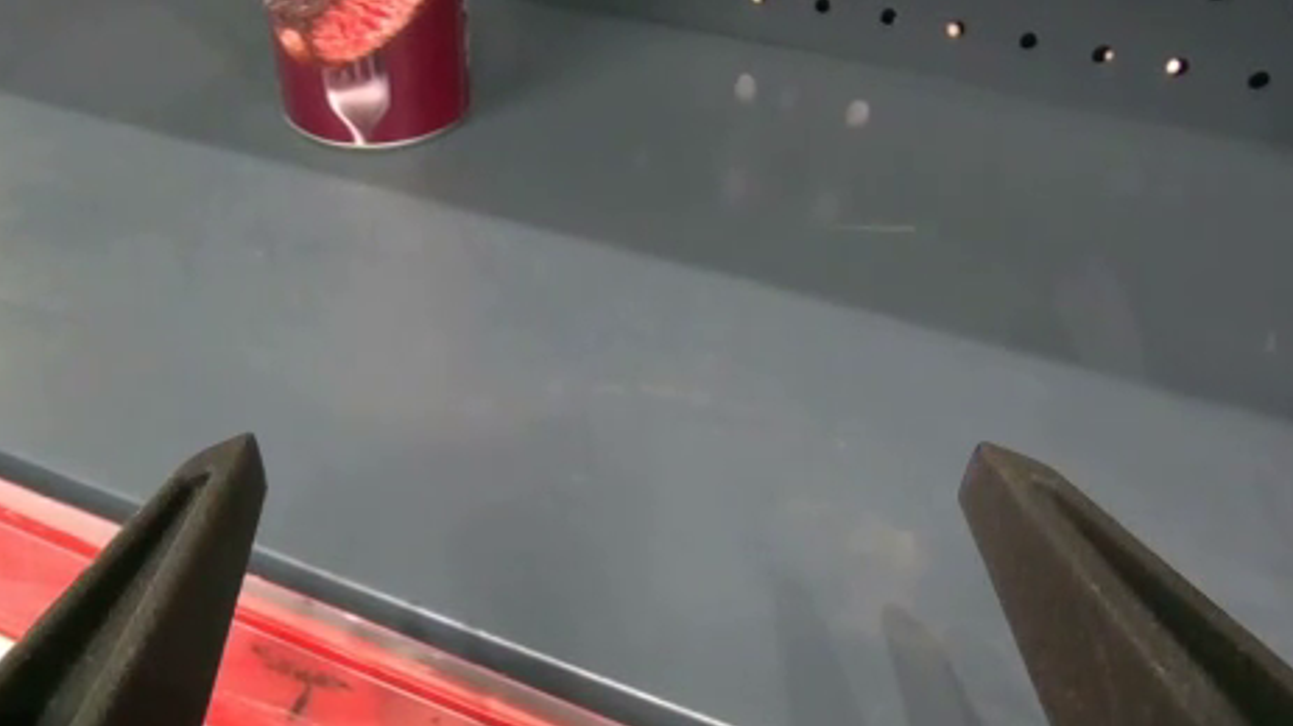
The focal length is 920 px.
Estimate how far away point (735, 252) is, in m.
0.26
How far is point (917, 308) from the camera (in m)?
0.24
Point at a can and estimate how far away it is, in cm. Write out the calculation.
Position in the image: (370, 48)
Edge pixels: (280, 71), (467, 71)
Size in the image = 467 - 280 = 187 px
True size ~ 5.8 cm
Depth = focal length * true size / size in the image = 920 * 5.8 / 187 = 28.5 cm
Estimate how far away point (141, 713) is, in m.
0.08
